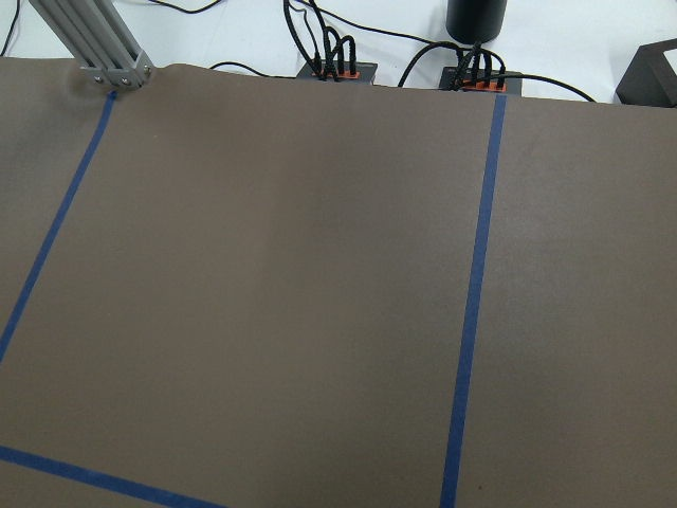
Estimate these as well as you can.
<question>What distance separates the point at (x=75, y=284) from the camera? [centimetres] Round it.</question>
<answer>45 centimetres, roughly.</answer>
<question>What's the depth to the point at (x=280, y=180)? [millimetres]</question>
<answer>Close to 460 millimetres.</answer>
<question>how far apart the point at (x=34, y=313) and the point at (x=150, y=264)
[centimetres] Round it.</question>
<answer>approx 11 centimetres</answer>
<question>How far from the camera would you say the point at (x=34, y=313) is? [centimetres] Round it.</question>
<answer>Around 44 centimetres.</answer>
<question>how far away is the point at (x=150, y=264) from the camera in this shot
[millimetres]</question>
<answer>The point at (x=150, y=264) sits about 445 millimetres away.</answer>
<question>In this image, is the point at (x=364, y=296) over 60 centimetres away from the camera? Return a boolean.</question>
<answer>false</answer>
